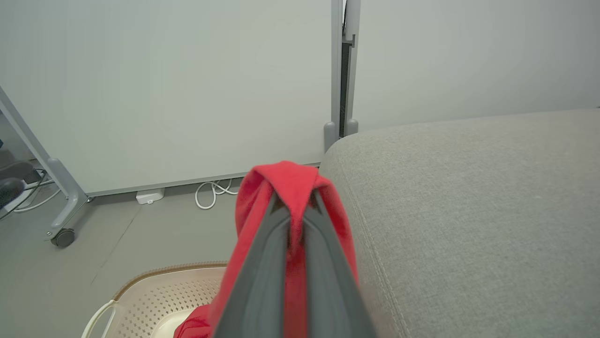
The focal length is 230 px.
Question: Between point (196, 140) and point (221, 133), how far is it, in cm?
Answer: 8.8 centimeters

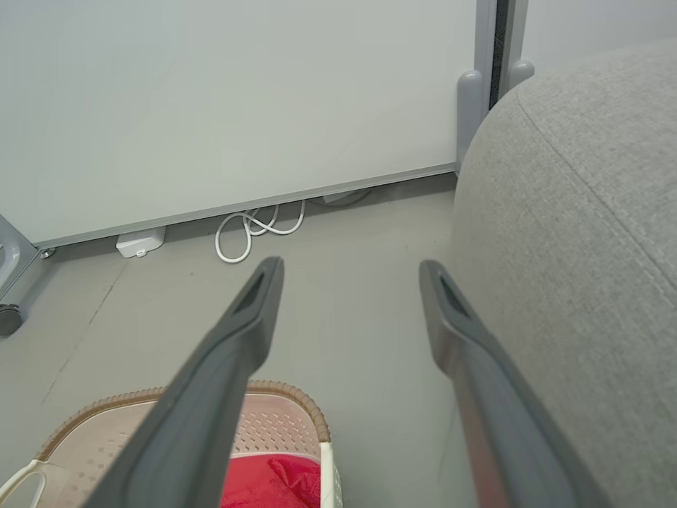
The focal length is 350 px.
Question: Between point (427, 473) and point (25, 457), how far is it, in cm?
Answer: 57.7 centimeters

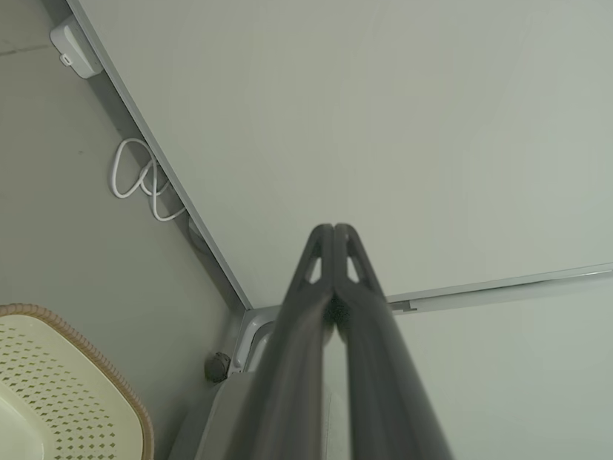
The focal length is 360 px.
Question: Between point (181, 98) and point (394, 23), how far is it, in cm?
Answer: 40.7 centimeters

